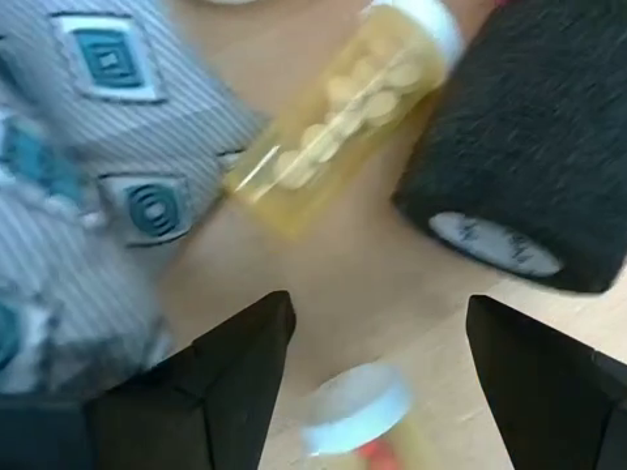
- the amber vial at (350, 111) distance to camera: 0.093 meters
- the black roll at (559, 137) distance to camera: 0.078 meters
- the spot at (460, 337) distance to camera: 0.108 meters
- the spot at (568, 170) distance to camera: 0.078 meters
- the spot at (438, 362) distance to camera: 0.107 meters
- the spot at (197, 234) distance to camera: 0.101 meters
